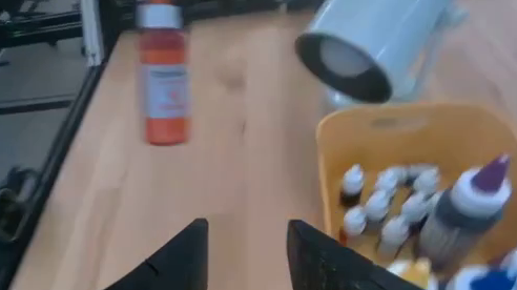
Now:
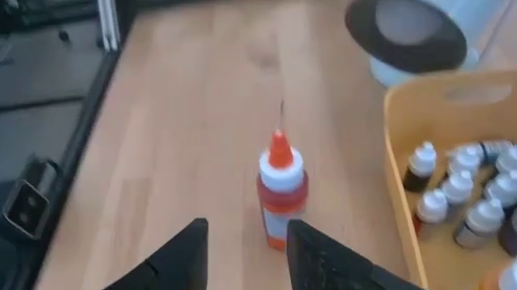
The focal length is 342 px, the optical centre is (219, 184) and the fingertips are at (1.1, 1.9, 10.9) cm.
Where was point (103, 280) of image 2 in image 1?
[72, 283]
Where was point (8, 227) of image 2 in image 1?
out of view
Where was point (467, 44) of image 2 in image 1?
[392, 83]
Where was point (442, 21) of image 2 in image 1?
[370, 63]
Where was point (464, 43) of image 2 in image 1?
[390, 82]
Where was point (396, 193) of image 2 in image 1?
[324, 210]
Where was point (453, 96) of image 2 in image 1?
[378, 125]
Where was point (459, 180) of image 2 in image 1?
[377, 199]
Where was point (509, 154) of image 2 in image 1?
[421, 177]
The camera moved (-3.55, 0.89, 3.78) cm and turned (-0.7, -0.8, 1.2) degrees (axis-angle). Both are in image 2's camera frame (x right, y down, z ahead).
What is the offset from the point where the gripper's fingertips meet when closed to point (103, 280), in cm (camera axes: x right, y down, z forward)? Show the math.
In image 1: (72, 283)
Lens distortion: small
Corrected for the turn = (72, 283) rotated by (0.7, 0.8, -1.2) degrees = (80, 281)
Shift in x = 80 - 103 = -23 px
Pixels from centre = 80 - 219 = -139 px
Depth = (focal length · move right - pixels from centre · move ahead) / shift = (342 · (-3.55) - (-139) · 3.78) / (-23) = (-1214.1 - (-525.42)) / (-23) = -688.68 / (-23) = 29.9 cm
Right of the camera = (x - centre x) · depth / focal length = (103 - 219) · 29.9 / 342 = -10.1 cm
Down from the camera = (y - centre y) · depth / focal length = (280 - 184) · 29.9 / 342 = 8.4 cm
Offset = (right, down, depth) - fingertips = (-10.1, 8.4, 29.9) - (1.1, 1.9, 10.9) = (-11.2, 6.5, 19.0) cm
If I closed now, would that point be between the fingertips? no
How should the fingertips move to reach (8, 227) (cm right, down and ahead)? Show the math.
In image 1: out of view, so can't triangulate
Depth ≈ 29.1 cm
Right of the camera ≈ -18.2 cm
Down from the camera ≈ 3.7 cm
Offset = (right, down, depth) - fingertips = (-18.2, 3.7, 29.1) - (1.1, 1.9, 10.9) = (-19.3, 1.8, 18.2) cm
If I closed now, would that point be between the fingertips? no
